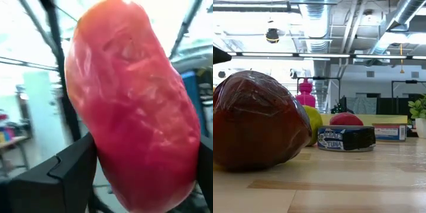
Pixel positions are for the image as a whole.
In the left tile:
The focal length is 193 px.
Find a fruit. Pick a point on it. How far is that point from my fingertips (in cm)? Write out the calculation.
Where the fingertips would meet: pixel (144, 140), depth ~ 10.9 cm
Fruit: pixel (134, 106), depth ~ 8.0 cm
Forward = object depth - fingertip depth = 8.0 - 10.9 = -2.9 cm
Right of the fingertips ~ -0.7 cm
Down from the fingertips ~ -1.9 cm
Distance = sqrt(forward**2 + right**2 + down**2) = sqrt((-2.9)**2 + (-0.7)**2 + (-1.9)**2) = 3.5 cm
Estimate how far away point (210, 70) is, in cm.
467.8
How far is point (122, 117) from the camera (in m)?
0.081
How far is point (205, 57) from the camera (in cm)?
461.9
